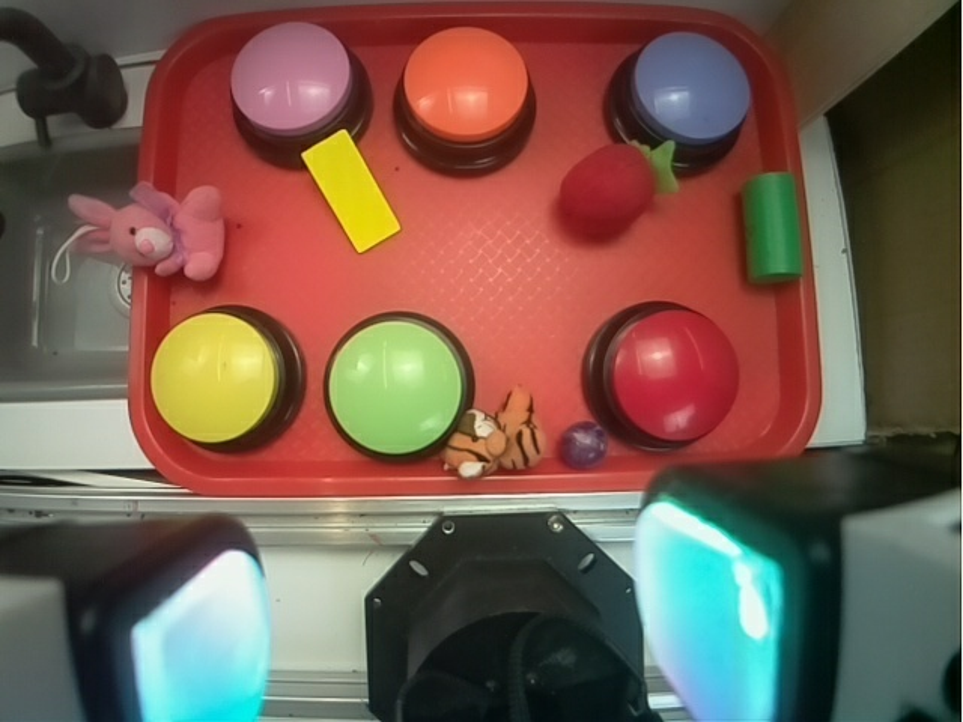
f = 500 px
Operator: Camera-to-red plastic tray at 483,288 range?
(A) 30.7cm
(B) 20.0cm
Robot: A
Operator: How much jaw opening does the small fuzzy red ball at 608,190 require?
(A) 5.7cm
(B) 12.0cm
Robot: A
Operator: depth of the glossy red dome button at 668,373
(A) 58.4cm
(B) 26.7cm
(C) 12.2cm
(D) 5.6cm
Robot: B
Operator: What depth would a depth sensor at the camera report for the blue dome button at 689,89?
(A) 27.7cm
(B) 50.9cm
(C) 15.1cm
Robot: A
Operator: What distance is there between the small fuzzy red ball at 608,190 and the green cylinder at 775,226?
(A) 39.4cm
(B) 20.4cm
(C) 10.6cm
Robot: C
